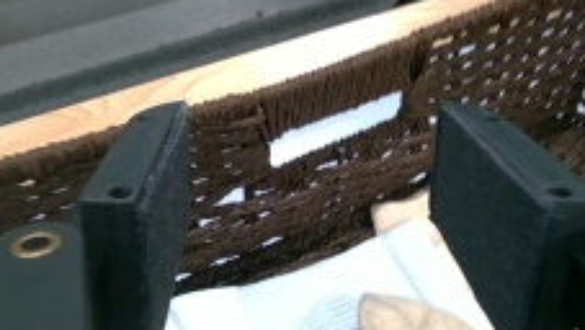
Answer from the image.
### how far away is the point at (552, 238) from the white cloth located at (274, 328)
208 mm

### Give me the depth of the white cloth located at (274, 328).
267 mm

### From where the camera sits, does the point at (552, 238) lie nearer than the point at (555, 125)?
yes

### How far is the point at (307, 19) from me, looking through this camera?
1604 mm

